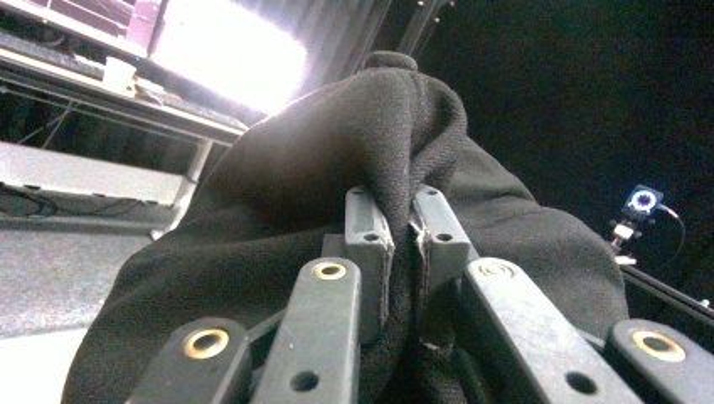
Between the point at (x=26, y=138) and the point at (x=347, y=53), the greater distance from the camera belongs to the point at (x=347, y=53).
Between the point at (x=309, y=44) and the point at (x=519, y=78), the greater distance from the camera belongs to the point at (x=309, y=44).
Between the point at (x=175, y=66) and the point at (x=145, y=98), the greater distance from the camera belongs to the point at (x=175, y=66).
